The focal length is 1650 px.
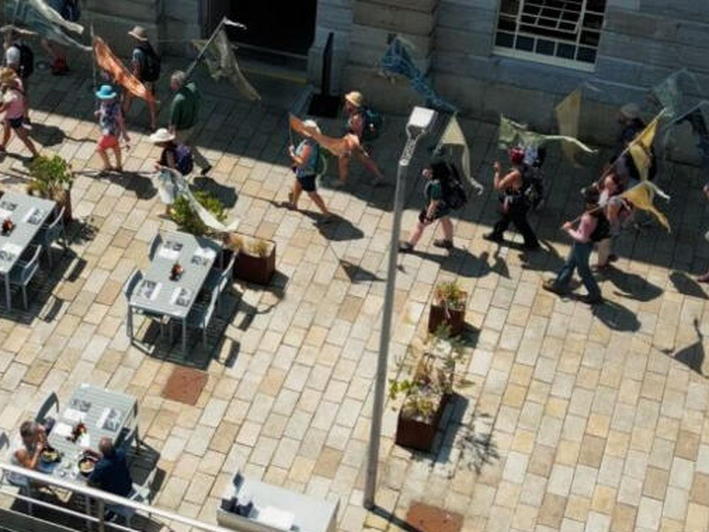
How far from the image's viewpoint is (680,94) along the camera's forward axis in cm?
2429

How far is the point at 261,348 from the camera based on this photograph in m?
22.3

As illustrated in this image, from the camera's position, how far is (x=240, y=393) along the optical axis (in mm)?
21647

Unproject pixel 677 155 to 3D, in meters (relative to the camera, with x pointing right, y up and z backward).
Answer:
(4.90, 1.72, -26.16)

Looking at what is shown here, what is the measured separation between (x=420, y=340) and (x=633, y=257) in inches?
147

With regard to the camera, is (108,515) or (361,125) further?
(361,125)

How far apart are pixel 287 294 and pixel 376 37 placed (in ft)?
16.3

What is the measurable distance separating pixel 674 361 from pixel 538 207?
3423 millimetres

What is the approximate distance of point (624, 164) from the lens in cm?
2376

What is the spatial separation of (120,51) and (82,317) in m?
6.19

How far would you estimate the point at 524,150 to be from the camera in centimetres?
2379

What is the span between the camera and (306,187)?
79.1 ft

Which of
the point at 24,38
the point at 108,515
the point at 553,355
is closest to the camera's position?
the point at 108,515

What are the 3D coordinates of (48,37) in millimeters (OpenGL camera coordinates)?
(-4747, 3560, -25230)

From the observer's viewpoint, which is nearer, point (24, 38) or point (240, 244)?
point (240, 244)

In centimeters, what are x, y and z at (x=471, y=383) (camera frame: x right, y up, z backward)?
(150, -154, -2218)

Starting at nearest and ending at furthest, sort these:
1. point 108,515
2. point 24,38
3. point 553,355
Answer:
point 108,515, point 553,355, point 24,38

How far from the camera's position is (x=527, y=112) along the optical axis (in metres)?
26.3

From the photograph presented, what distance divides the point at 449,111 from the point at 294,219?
3.20 meters

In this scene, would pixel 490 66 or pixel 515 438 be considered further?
pixel 490 66

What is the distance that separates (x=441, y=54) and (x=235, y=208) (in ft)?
14.1

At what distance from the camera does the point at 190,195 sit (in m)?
22.8

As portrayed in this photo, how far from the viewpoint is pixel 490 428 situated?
2153 centimetres
